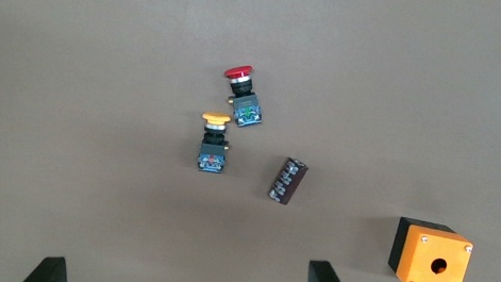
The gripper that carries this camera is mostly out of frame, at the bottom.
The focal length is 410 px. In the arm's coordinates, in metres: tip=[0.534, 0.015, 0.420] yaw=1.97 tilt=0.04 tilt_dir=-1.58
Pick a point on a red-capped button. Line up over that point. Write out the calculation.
Red-capped button: pixel (243, 92)
Where the gripper would land: (217, 134)
Offset right in the picture ≈ 0.034 m
Offset up in the picture ≈ 0.058 m
Picture right, in the arm's axes = (cos(yaw), sin(yaw)) = (cos(1.97), sin(1.97)) = (-0.389, 0.921)
Picture up, in the arm's axes = (-sin(yaw), cos(yaw)) = (-0.921, -0.389)
Move = offset right × picture right + offset up × picture up = 0.034 × (-0.389, 0.921) + 0.058 × (-0.921, -0.389) = (-0.067, 0.009) m
Goal = tip + move = (0.534, 0.015) + (-0.067, 0.009) = (0.467, 0.024) m
Distance to move = √((-0.067)² + 0.009²) = 0.068 m
Lined up already (within 0.02 m)? 0.068 ≥ 0.02, so no
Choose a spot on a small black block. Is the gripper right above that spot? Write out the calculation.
Small black block: pixel (287, 179)
Where the gripper would land: (217, 134)
Offset right in the picture ≈ 0.095 m
Offset up in the picture ≈ -0.062 m
Picture right, in the arm's axes = (cos(yaw), sin(yaw)) = (cos(1.97), sin(1.97)) = (-0.389, 0.921)
Picture up, in the arm's axes = (-sin(yaw), cos(yaw)) = (-0.921, -0.389)
Move = offset right × picture right + offset up × picture up = 0.095 × (-0.389, 0.921) + (-0.062) × (-0.921, -0.389) = (0.020, 0.112) m
Goal = tip + move = (0.534, 0.015) + (0.020, 0.112) = (0.554, 0.127) m
Distance to move = √(0.020² + 0.112²) = 0.114 m
Lined up (within 0.02 m)? 0.114 ≥ 0.02, so no
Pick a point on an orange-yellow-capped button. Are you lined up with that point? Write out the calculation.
Orange-yellow-capped button: pixel (214, 143)
Where the gripper would land: (217, 134)
Offset right in the picture ≈ -0.005 m
Offset up in the picture ≈ -0.012 m
Picture right, in the arm's axes = (cos(yaw), sin(yaw)) = (cos(1.97), sin(1.97)) = (-0.389, 0.921)
Picture up, in the arm's axes = (-sin(yaw), cos(yaw)) = (-0.921, -0.389)
Move = offset right × picture right + offset up × picture up = -0.005 × (-0.389, 0.921) + (-0.012) × (-0.921, -0.389) = (0.013, 0.000) m
Goal = tip + move = (0.534, 0.015) + (0.013, 0.000) = (0.547, 0.015) m
Distance to move = √(0.013² + 0.000²) = 0.013 m
Lined up (within 0.02 m)? 0.013 < 0.02, so yes
